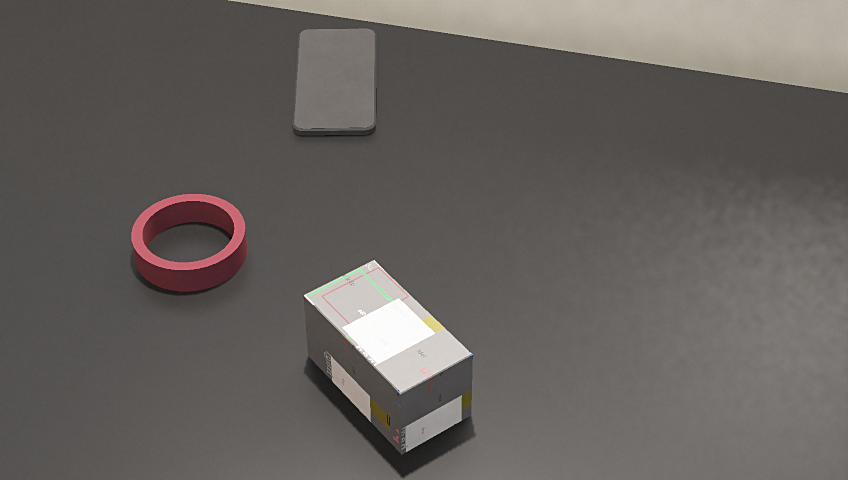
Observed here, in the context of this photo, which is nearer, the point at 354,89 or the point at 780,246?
the point at 780,246

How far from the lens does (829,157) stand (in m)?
1.493

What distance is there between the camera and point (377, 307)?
1259 millimetres

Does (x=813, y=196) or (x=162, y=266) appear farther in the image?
(x=813, y=196)

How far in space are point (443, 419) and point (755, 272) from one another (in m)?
0.311

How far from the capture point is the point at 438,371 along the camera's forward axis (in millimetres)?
1211

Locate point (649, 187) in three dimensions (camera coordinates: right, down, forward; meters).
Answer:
(0.197, -0.046, 1.463)

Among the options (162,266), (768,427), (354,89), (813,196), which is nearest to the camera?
(768,427)

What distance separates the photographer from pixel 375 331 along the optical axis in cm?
124.0

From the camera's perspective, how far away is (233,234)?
4.542 ft

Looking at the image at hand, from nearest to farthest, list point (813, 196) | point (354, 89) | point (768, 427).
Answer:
point (768, 427), point (813, 196), point (354, 89)

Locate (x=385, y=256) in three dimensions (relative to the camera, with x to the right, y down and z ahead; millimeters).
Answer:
(-32, 14, 1399)

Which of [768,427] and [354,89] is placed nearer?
[768,427]

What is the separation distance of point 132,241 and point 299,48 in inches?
12.35

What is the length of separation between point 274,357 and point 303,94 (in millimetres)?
326

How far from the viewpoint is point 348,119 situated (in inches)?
59.89

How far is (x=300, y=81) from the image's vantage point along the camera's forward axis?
156.3 centimetres

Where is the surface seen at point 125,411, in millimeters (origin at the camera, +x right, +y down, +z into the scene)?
(-227, 130, 1273)

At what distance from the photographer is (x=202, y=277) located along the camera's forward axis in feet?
4.469

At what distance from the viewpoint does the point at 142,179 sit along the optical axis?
1.473 metres

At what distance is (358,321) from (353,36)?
449mm

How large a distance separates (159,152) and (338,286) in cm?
30.5

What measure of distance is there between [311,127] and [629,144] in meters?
0.287
